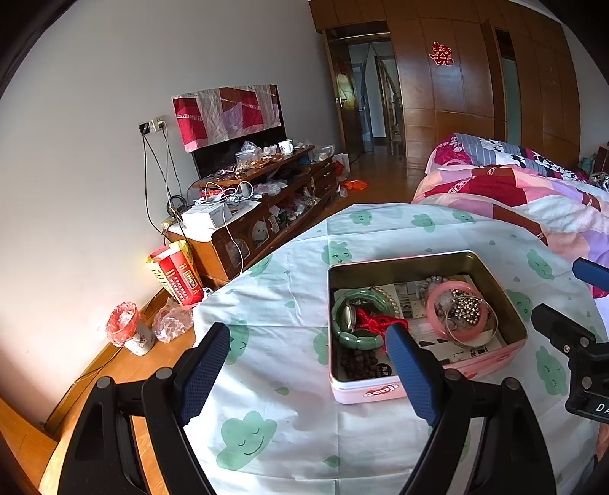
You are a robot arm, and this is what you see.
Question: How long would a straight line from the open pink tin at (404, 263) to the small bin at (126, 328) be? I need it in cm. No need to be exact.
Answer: 119 cm

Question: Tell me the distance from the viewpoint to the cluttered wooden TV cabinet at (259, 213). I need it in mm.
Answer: 1285 mm

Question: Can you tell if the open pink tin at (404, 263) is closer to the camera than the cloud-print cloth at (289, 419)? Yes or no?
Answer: no

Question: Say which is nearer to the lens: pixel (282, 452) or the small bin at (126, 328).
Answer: pixel (282, 452)

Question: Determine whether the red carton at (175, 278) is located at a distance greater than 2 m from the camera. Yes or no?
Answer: no

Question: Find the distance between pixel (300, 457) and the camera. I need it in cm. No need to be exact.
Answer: 14 cm

